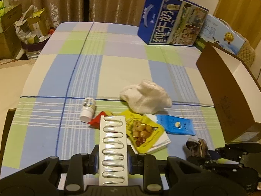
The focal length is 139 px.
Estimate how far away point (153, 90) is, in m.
0.259
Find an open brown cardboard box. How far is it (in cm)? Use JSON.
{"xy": [229, 93], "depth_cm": 28.9}
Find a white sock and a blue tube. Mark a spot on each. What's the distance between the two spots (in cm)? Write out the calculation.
White sock: pixel (145, 99), depth ~ 28.3 cm
Blue tube: pixel (177, 124), depth ~ 29.6 cm
Difference across the image ~ 9.8 cm
Depth difference = 29.6 - 28.3 = 1.3 cm
Total distance = sqrt(difference across the image**2 + depth difference**2) = sqrt(9.8**2 + 1.3**2) = 9.9 cm
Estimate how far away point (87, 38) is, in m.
0.452
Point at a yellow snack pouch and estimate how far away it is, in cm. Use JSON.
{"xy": [143, 130], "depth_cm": 24.8}
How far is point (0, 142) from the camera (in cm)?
46.7
